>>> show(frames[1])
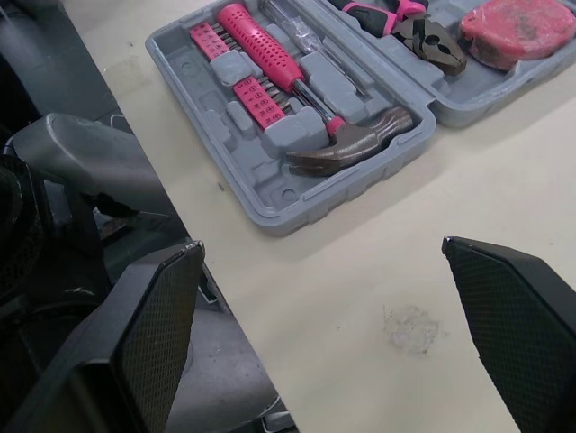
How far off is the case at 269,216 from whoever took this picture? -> 18.7 cm
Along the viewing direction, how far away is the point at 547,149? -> 20.6 cm
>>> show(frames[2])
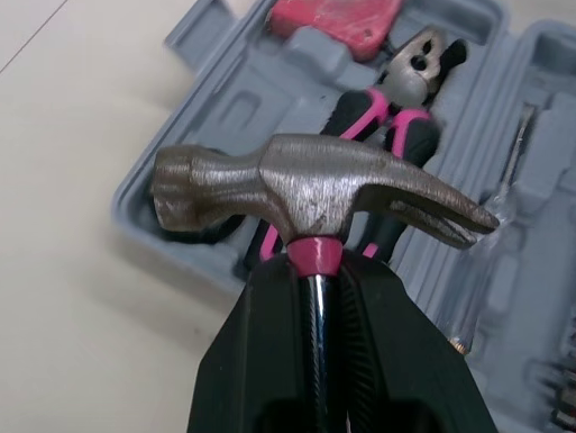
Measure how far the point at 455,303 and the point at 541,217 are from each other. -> 5.9 cm
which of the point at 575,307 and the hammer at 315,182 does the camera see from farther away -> The point at 575,307
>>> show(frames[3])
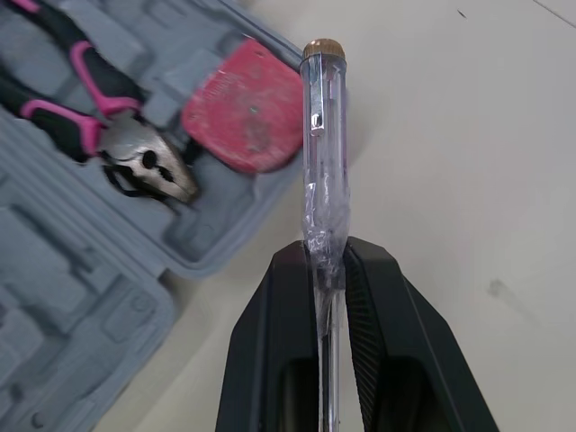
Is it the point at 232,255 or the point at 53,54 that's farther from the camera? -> The point at 53,54
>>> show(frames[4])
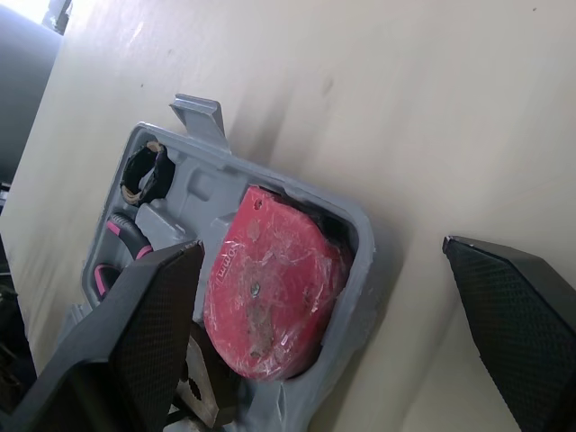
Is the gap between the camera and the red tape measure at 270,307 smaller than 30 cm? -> Yes
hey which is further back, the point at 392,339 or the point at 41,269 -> The point at 41,269
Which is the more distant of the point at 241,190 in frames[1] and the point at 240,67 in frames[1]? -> The point at 240,67 in frames[1]
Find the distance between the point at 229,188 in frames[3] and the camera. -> 18.0 cm
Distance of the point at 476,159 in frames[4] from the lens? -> 10.1 cm
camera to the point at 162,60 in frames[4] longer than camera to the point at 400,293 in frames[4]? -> Yes
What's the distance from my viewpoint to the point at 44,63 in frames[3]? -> 19.2 cm
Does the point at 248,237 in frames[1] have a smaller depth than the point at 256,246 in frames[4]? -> No
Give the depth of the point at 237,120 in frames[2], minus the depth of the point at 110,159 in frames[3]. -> 4.3 cm
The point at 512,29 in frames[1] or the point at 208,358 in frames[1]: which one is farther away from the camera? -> The point at 208,358 in frames[1]
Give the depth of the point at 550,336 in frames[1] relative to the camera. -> 6.1 cm
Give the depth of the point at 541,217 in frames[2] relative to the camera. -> 19.5 cm
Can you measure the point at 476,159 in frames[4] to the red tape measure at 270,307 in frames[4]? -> 7.5 cm
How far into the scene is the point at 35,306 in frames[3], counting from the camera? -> 16.9 cm
